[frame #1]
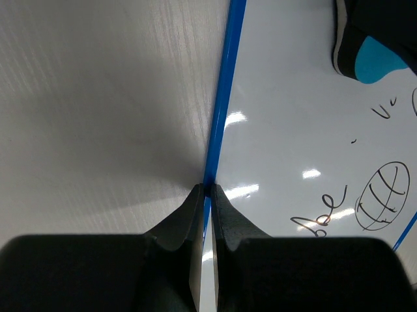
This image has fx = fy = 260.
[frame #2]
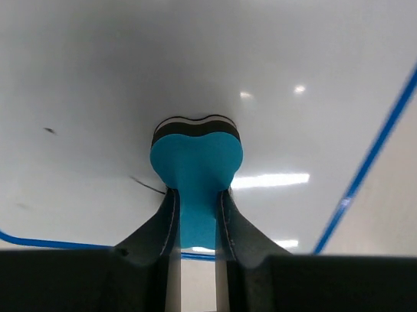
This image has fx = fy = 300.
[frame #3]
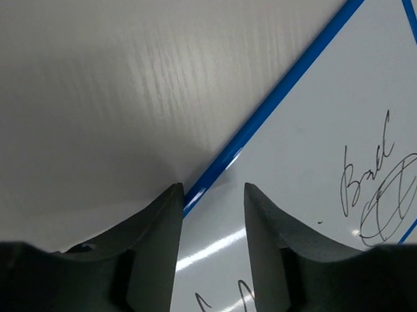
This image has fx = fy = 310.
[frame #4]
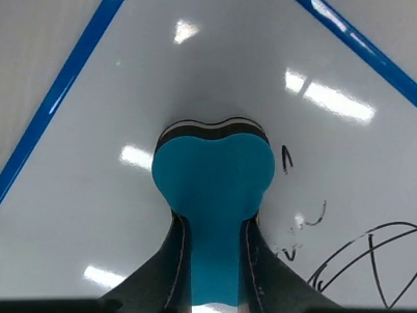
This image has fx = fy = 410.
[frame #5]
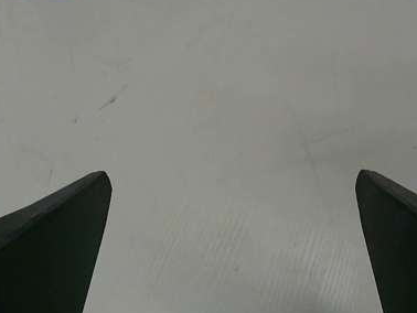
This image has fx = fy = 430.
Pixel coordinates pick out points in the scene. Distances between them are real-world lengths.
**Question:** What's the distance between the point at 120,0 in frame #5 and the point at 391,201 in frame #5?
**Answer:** Roughly 0.487 metres

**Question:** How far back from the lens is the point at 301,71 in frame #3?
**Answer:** Roughly 0.155 metres

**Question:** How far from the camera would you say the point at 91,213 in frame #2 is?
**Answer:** Roughly 0.177 metres

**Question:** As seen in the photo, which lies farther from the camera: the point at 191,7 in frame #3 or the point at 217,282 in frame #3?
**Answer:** The point at 217,282 in frame #3

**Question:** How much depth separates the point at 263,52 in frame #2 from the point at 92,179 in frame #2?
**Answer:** Roughly 0.027 metres

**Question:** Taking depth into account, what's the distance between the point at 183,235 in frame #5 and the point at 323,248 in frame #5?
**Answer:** Roughly 0.128 metres

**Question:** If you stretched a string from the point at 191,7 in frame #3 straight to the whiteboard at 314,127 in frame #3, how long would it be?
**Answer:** Roughly 0.096 metres

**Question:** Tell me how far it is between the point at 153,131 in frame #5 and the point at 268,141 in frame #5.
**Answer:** Roughly 0.123 metres

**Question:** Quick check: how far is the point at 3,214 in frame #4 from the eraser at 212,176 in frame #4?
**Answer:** Roughly 0.104 metres

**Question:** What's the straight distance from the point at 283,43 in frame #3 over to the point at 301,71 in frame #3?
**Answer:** Roughly 0.019 metres

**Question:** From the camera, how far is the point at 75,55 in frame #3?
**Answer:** Roughly 0.112 metres

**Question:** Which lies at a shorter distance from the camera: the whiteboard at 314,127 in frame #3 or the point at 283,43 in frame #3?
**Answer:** The point at 283,43 in frame #3

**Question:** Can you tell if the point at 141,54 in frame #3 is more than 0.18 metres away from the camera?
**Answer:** No

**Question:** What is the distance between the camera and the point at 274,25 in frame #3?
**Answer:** Roughly 0.141 metres

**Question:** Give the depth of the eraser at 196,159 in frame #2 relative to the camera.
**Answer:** Roughly 0.140 metres

